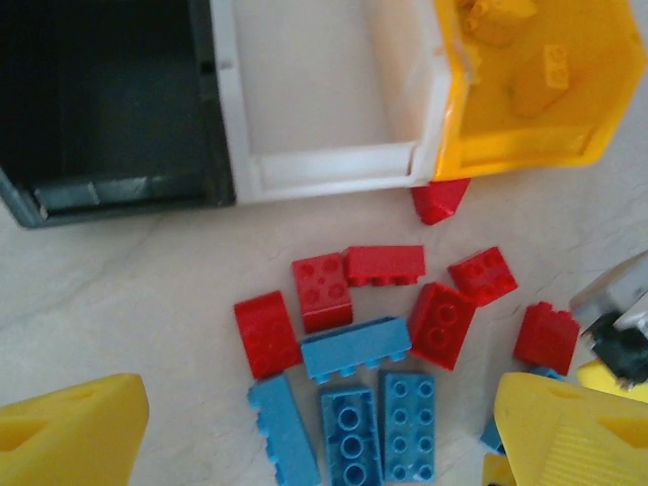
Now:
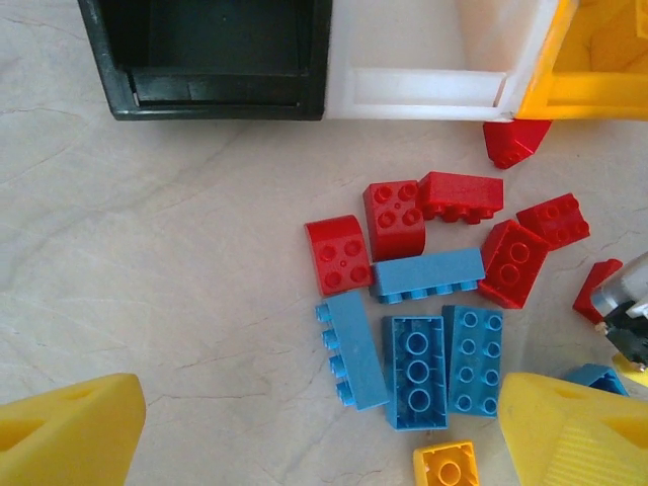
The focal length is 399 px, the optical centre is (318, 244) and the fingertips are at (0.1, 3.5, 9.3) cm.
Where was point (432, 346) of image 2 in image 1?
[364, 420]
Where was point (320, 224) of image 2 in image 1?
[247, 305]
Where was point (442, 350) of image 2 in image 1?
[375, 423]
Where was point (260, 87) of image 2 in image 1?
[166, 184]
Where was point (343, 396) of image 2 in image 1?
[278, 481]
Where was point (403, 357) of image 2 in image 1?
[337, 434]
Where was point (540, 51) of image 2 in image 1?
[442, 122]
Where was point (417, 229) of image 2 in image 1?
[344, 301]
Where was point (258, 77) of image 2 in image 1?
[161, 177]
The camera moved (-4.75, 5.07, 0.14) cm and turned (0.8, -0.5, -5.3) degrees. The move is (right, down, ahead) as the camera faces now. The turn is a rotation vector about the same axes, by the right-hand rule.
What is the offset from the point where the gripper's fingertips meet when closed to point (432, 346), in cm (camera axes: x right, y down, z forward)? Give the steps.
Match in image 1: (364, 420)
Lens distortion: small
Corrected for the turn = (364, 420) rotated by (-0.8, 0.5, 5.3) degrees = (351, 431)
Disparity in y = 431 - 346 = 85 px
Pixels from centre = 431 - 244 = 187 px
Depth = (focal length × move down - pixels from centre × move ahead) / disparity = (399 × 5.07 - 187 × 0.14) / 85 = (2022.93 - 26.18) / 85 = 1996.75 / 85 = 23.5 cm
Right of the camera = (x - centre x) × depth / focal length = (432 - 318) × 23.5 / 399 = 6.7 cm
Down from the camera = (y - centre y) × depth / focal length = (346 - 244) × 23.5 / 399 = 6.0 cm
Offset = (right, down, depth) - fingertips = (6.7, 6.0, 23.5) - (0.1, 3.5, 9.3) = (6.6, 2.5, 14.2) cm
Would closing now pinch that exact spot? no
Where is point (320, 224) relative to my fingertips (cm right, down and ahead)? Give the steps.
Match in image 1: (247, 305)
Lens distortion: small
Corrected for the turn = (247, 305) rotated by (-0.8, 0.5, 5.3) degrees = (245, 304)
Disparity in y = 304 - 224 = 80 px
Pixels from centre = 304 - 244 = 60 px
Depth = (focal length × move down - pixels from centre × move ahead) / disparity = (399 × 5.07 - 60 × 0.14) / 80 = (2022.93 - 8.4) / 80 = 2014.53 / 80 = 25.2 cm
Right of the camera = (x - centre x) × depth / focal length = (320 - 318) × 25.2 / 399 = 0.1 cm
Down from the camera = (y - centre y) × depth / focal length = (224 - 244) × 25.2 / 399 = -1.3 cm
Offset = (right, down, depth) - fingertips = (0.1, -1.3, 25.2) - (0.1, 3.5, 9.3) = (0.0, -4.8, 15.9) cm
Would closing now pinch that exact spot? no
